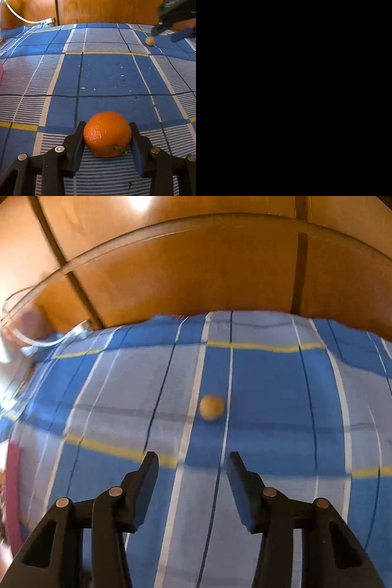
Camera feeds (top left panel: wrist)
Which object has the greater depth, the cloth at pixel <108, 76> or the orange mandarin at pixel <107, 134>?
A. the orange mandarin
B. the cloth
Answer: B
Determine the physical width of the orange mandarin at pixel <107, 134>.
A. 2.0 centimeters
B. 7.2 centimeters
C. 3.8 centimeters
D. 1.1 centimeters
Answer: C
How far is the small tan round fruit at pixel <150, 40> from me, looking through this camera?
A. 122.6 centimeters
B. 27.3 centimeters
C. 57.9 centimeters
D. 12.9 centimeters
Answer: B
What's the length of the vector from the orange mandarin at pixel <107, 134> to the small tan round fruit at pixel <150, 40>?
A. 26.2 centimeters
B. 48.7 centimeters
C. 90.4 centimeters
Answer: A
